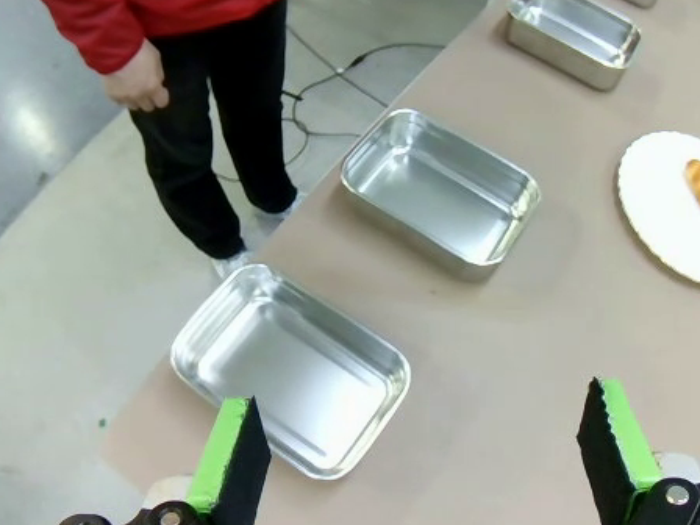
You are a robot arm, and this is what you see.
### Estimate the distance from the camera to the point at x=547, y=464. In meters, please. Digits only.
0.48

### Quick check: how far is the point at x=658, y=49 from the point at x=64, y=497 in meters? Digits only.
1.62

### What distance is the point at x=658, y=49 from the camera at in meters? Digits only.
0.75

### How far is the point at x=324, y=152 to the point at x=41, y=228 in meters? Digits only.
0.93

